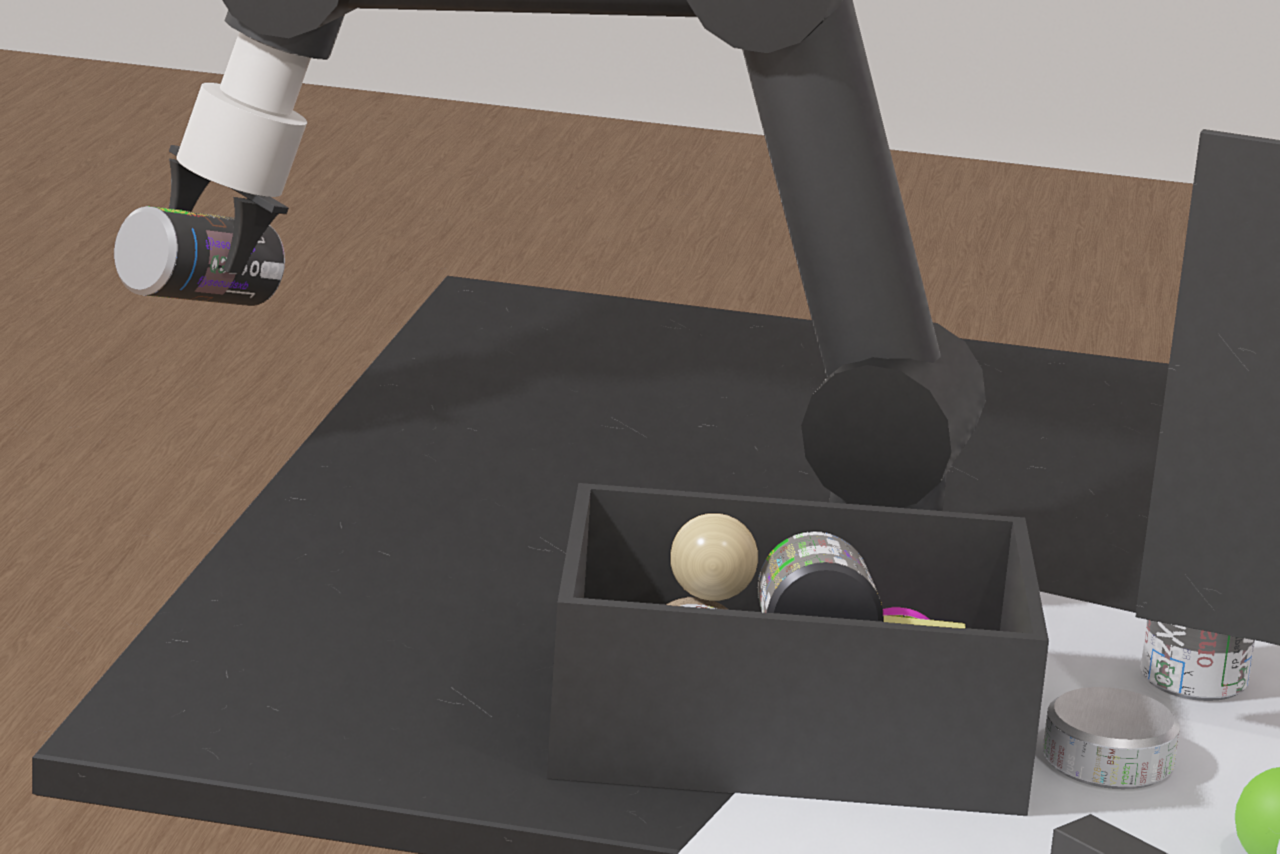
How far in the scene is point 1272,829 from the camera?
71.47 inches

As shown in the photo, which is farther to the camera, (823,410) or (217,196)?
(217,196)

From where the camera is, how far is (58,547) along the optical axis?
13.752 feet

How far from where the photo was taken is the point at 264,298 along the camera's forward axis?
2336 millimetres

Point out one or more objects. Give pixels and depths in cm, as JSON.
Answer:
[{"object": "ball", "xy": [714, 557], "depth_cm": 195.5}]

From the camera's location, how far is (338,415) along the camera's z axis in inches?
97.52

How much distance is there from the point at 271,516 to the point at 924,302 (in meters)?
0.515

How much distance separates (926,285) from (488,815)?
3815 millimetres

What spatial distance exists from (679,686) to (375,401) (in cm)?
70.9

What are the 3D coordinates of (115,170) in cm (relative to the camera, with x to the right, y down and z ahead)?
(-102.3, -50.0, 593.5)

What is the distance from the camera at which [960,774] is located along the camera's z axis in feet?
6.181

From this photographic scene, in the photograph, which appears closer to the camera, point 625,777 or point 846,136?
point 625,777

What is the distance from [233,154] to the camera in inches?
88.42

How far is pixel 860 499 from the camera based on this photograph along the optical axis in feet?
7.018

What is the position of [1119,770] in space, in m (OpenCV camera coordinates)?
(0.303, 0.217, 1.926)

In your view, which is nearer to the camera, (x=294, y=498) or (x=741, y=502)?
(x=741, y=502)

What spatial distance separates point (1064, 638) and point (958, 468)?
329 mm

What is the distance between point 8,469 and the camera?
4447mm
